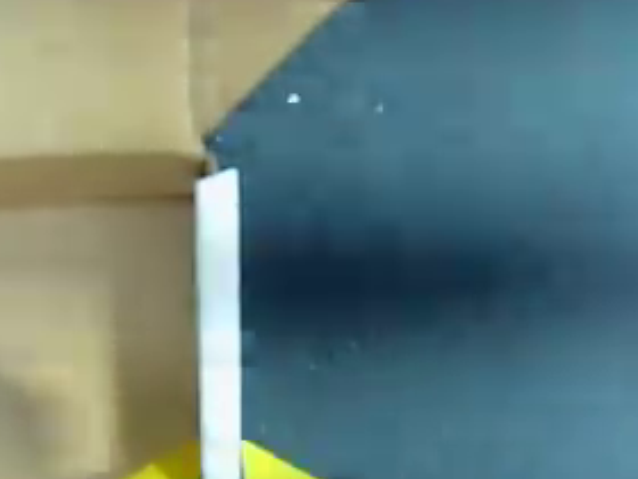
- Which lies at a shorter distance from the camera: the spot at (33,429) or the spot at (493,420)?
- The spot at (33,429).
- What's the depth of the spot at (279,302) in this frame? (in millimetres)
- Around 106 millimetres.
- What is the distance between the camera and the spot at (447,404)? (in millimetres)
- Around 116 millimetres.
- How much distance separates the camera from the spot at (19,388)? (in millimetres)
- Around 94 millimetres.
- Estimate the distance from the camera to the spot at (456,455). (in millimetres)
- Around 118 millimetres.
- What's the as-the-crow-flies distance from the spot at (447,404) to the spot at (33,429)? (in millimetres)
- Around 105 millimetres.
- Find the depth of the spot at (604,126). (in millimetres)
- Around 123 millimetres.
